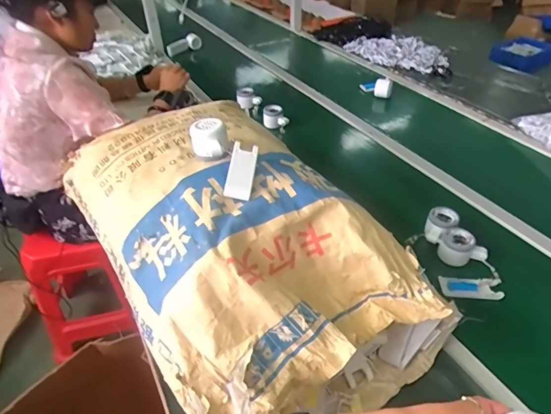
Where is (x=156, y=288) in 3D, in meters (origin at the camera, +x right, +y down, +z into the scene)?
(-0.167, 0.114, 0.553)

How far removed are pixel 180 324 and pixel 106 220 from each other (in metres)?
0.312

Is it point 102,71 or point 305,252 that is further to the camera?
point 102,71

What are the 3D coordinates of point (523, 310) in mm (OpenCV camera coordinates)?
(1061, 441, 1683)

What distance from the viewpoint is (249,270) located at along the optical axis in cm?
52.5

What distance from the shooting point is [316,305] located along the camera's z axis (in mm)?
595

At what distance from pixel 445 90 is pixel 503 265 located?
774 millimetres

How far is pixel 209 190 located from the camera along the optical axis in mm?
592

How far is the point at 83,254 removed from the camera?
4.455ft

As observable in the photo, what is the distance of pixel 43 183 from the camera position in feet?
3.867

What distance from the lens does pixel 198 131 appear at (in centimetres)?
65.2

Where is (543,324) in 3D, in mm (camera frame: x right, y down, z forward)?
(1122, 490, 1648)

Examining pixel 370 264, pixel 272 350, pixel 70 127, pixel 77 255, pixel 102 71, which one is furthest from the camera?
pixel 102 71

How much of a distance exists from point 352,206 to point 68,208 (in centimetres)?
99.4

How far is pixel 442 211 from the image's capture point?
824mm

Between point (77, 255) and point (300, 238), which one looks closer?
point (300, 238)

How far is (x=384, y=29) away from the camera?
6.918ft

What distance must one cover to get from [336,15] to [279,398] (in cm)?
212.6

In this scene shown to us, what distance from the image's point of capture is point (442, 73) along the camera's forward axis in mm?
1593

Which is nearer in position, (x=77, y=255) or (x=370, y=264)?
(x=370, y=264)

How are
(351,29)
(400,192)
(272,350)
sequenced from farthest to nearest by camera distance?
(400,192)
(351,29)
(272,350)

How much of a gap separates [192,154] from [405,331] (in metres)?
0.447

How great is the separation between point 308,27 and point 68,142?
1.496m
